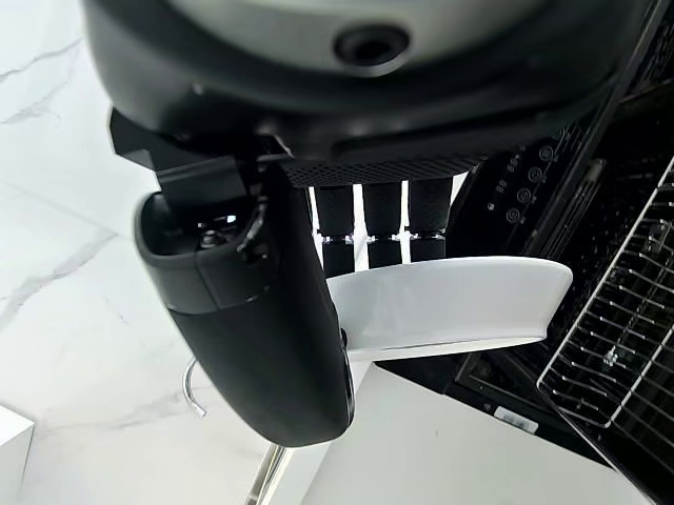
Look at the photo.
At what distance from the camera does the point at column 534, row 203 appear? (in metres) No need to be exact. Digits only. 0.34
Find out if the point at column 439, row 305 is farther than 0.2 m from the camera No.
Give the depth of the point at column 333, row 478 relative to the camera. (in metres) No need to be exact. Digits only. 0.40
how far away is the point at column 382, row 308 from the camera in this shot
(in metres) No need to be exact. Digits only. 0.11
The point at column 617, row 245 or the point at column 137, row 221: which one is farther away from the camera? point at column 617, row 245
What's the distance to the point at column 654, row 195 from the camera position? (in metres) No need to be exact. Digits only. 0.33
Q: distance between the point at column 534, row 203 and the point at column 333, row 478? (in metres) No need to be exact. Digits only. 0.40
What is the direct line distance between the point at column 654, row 195 and the point at column 382, row 308? (in metres) No need to be exact. Digits only. 0.40
